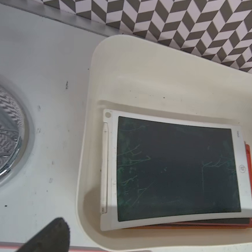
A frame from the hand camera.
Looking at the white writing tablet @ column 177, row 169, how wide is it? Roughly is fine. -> Approx. 17cm
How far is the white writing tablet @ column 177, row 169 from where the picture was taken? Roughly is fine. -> Approx. 32cm
